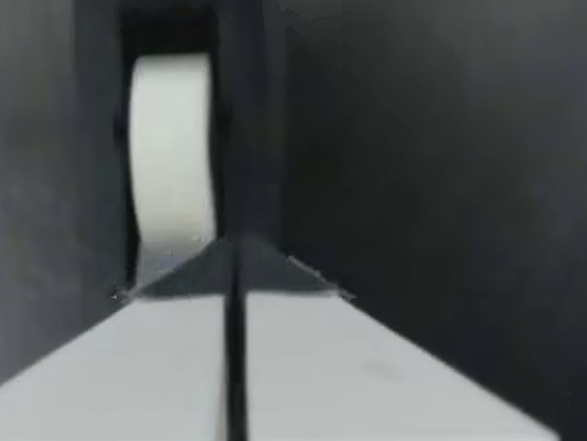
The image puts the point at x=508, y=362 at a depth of 34 centimeters.
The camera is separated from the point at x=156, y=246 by 30 centimeters.
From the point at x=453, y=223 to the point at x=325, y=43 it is 7 centimeters.
